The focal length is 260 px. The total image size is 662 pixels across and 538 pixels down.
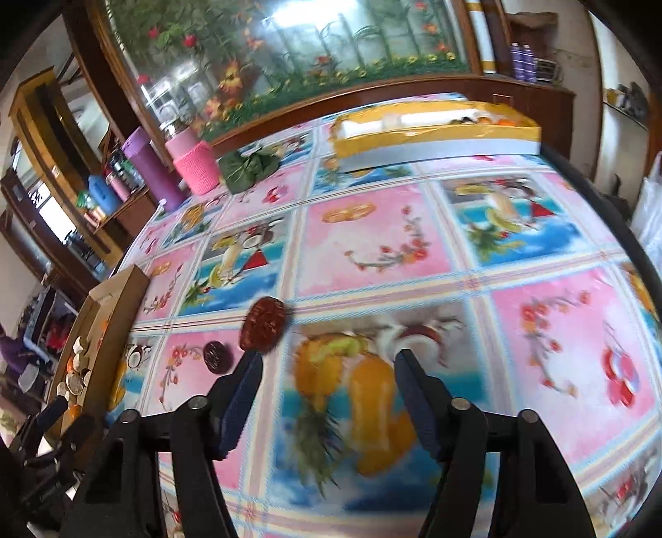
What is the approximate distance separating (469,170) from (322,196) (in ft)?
0.591

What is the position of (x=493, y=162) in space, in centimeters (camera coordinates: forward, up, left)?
(23.7, 15.2, -20.6)

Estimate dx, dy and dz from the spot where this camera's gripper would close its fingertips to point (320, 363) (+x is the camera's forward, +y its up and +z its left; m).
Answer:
(0.030, -0.014, 0.005)

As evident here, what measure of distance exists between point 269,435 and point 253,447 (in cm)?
1.5

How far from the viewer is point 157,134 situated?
3.490ft

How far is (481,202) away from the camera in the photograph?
0.665ft

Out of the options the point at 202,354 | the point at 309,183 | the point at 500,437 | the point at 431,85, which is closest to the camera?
the point at 500,437

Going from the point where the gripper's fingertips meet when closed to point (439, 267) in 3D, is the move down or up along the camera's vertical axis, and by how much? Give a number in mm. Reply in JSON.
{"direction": "up", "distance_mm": 50}

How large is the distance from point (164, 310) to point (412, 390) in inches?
11.15

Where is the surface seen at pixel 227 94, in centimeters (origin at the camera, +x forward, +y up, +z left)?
(97.1, 99.5, 51.7)

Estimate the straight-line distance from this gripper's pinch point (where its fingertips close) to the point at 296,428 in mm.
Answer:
53

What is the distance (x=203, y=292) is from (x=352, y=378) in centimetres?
18.7

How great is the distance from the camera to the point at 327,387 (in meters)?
0.147

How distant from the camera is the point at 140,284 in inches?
11.71

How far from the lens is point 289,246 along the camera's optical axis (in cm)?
24.7

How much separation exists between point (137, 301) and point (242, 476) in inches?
11.32

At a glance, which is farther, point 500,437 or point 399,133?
point 399,133

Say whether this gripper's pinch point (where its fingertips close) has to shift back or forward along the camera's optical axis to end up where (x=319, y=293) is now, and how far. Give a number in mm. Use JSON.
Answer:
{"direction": "forward", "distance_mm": 68}

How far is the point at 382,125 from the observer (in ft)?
1.229

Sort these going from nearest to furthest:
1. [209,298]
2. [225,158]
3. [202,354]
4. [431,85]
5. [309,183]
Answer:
[202,354] → [209,298] → [309,183] → [225,158] → [431,85]

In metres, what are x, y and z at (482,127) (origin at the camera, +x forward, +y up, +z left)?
(0.219, 0.190, -0.187)

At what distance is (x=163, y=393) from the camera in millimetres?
180

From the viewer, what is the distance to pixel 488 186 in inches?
8.38

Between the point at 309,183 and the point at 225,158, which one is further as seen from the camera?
the point at 225,158

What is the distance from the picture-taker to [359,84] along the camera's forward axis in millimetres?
947

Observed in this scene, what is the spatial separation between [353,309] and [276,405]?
0.084m

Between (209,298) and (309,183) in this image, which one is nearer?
(209,298)
